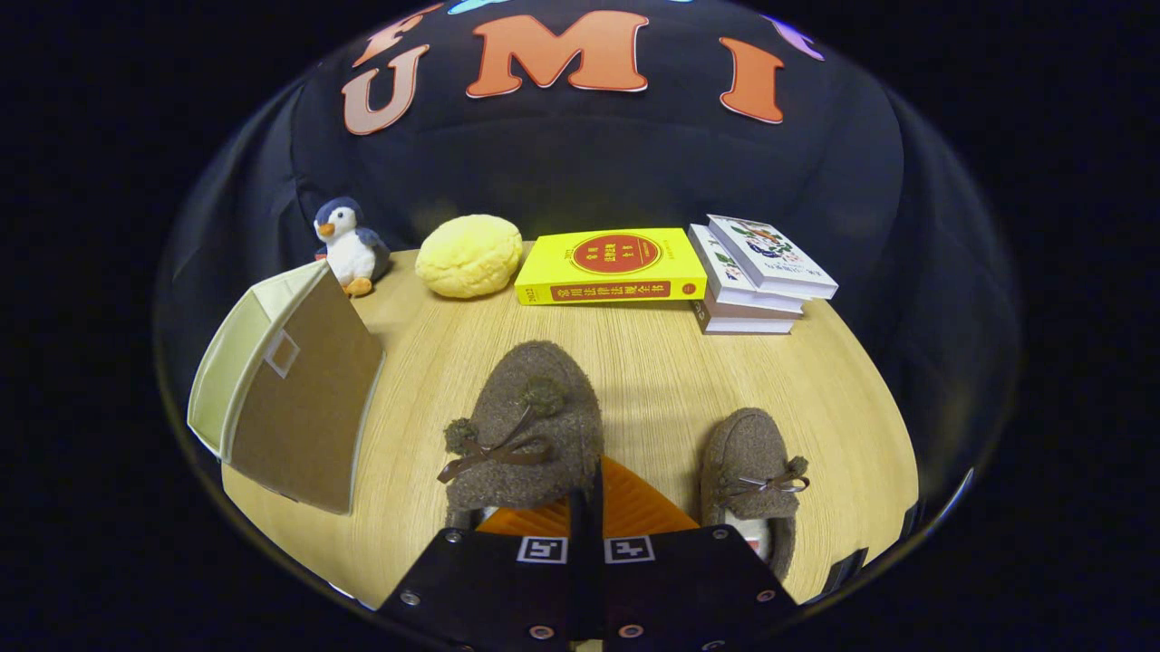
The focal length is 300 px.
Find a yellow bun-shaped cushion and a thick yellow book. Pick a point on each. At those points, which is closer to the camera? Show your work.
Yellow bun-shaped cushion: pixel (469, 256), depth ≈ 36.9 cm
Thick yellow book: pixel (609, 264), depth ≈ 41.0 cm
Comparison: 36.9 < 41.0
Closer: yellow bun-shaped cushion
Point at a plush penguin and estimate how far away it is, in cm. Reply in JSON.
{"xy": [349, 247], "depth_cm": 39.1}
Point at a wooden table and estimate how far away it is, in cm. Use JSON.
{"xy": [652, 361], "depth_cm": 34.6}
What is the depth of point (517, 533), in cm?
7.6
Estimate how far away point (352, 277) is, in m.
0.41
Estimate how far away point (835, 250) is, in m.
0.58
